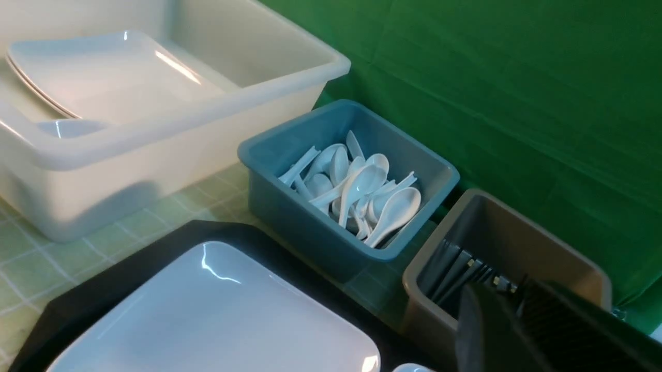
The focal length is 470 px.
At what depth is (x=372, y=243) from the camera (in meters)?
0.58

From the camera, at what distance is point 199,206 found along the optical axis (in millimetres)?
601

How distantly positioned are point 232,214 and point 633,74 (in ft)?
1.71

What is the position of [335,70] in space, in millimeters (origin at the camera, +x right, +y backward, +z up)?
(-5, -701, 187)

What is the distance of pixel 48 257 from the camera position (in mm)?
477

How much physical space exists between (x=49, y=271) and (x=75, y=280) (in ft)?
0.09

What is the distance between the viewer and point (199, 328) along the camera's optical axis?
1.502 ft

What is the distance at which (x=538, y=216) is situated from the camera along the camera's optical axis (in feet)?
2.32

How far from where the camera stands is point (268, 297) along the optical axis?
493mm

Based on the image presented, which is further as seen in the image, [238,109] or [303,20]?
[303,20]

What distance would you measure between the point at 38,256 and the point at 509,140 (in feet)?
1.99

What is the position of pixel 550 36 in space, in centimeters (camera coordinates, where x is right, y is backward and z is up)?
(26.7, -59.8, 20.1)

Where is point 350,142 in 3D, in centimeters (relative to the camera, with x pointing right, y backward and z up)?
(1.8, -76.7, 8.6)

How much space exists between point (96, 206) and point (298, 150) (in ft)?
0.89

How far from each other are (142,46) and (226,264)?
510 mm

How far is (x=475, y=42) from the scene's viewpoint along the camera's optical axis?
0.65 m

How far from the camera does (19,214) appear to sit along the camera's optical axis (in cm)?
50.8

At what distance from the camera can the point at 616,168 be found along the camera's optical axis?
0.62 m

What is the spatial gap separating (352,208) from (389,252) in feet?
0.42

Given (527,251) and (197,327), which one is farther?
(527,251)
